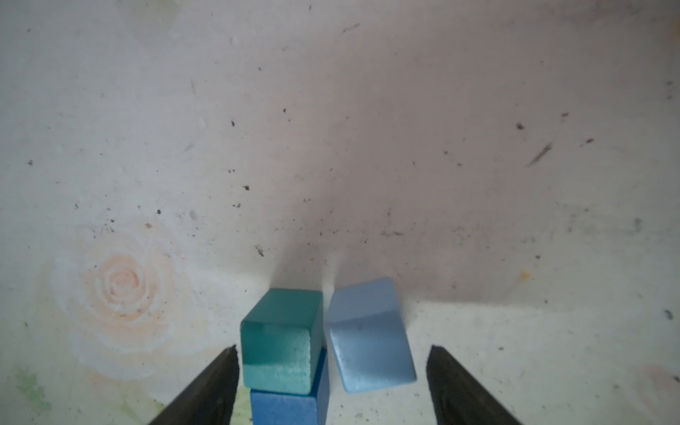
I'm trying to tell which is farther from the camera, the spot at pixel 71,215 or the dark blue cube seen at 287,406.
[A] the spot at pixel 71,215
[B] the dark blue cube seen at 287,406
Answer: A
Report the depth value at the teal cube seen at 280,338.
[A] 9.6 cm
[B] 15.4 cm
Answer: A
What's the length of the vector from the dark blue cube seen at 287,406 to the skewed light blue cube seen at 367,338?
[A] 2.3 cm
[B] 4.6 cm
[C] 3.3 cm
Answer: B
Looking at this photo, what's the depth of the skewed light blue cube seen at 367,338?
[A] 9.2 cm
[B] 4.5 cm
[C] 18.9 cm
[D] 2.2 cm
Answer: A
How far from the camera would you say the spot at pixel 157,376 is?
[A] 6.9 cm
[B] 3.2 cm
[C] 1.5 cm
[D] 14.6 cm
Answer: D
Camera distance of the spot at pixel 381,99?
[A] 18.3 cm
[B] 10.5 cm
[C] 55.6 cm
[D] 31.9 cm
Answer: B
